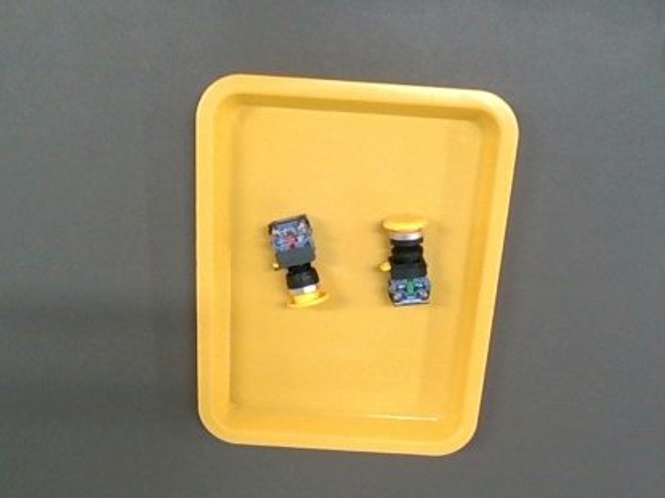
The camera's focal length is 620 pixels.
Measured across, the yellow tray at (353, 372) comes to 10 inches.
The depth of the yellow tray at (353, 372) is 24 inches.
